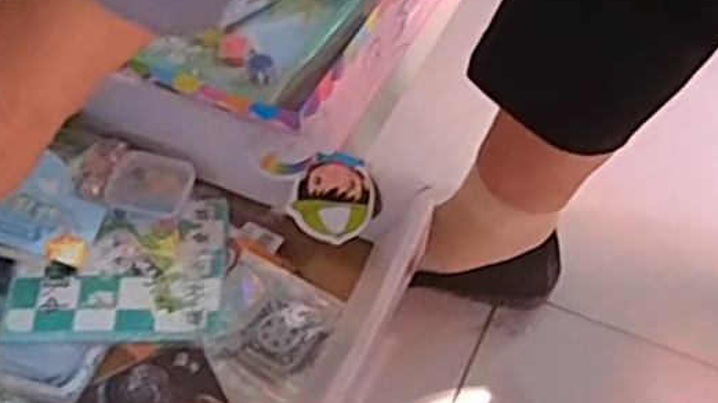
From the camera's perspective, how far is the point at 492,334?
0.702 metres

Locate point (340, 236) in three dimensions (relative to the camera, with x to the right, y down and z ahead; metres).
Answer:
(-0.010, 0.020, 0.499)

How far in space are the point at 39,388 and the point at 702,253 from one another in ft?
1.874

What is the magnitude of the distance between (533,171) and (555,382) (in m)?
0.188

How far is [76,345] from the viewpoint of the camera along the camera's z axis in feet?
1.549

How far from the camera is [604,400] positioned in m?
0.678

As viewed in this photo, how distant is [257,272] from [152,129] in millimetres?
121

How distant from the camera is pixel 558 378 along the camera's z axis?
0.685m

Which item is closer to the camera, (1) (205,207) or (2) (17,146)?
(2) (17,146)

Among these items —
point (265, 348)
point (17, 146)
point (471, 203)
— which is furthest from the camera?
point (471, 203)

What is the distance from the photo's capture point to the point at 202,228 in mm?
528

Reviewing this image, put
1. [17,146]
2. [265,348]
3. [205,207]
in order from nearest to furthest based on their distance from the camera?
[17,146] < [265,348] < [205,207]

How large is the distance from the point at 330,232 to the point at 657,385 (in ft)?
1.117

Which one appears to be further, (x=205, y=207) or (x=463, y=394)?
(x=463, y=394)

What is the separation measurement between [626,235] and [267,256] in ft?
1.262

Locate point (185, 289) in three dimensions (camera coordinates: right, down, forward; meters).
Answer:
(-0.099, 0.051, 0.502)

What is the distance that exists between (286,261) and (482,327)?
9.52 inches

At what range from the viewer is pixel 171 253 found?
0.514m

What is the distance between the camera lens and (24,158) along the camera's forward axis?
38.1 centimetres

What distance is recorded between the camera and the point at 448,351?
0.689 meters

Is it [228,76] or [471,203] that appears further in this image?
[471,203]

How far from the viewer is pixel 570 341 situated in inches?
27.77

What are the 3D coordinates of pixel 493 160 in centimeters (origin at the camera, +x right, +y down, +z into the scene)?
(9.4, -2.8, 61.0)
